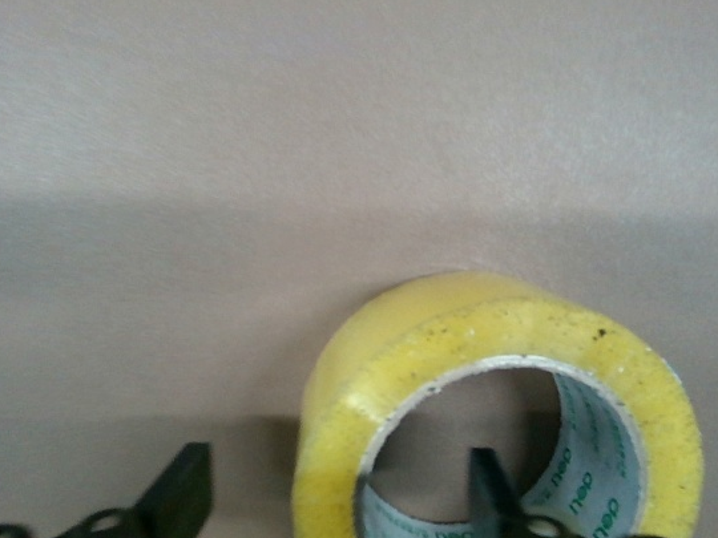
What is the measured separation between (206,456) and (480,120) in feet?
0.426

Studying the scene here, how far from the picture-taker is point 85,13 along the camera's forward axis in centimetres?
14.7

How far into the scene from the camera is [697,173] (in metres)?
0.166

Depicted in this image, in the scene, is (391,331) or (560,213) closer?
(391,331)

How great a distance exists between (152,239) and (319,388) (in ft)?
0.223

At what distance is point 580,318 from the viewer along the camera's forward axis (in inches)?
4.55

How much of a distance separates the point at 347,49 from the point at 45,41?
0.085 m

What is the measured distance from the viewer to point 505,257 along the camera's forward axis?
0.542 ft

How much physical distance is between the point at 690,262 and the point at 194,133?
0.165 m

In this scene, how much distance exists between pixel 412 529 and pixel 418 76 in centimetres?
14.4

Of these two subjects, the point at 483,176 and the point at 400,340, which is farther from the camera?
the point at 483,176

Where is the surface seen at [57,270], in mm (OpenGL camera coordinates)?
(-90, 0, -156)

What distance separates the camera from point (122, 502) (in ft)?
0.550

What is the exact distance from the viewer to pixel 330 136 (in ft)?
0.513

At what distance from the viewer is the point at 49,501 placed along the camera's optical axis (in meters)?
0.166

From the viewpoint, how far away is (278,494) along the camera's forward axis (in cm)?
17.1

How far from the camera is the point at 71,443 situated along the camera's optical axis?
0.537 feet

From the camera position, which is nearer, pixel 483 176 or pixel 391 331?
pixel 391 331

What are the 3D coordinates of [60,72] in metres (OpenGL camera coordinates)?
(-0.084, 0.056, -0.149)

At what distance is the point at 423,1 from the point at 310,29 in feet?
0.112

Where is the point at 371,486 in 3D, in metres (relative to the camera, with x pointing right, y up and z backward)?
(0.004, -0.073, -0.170)
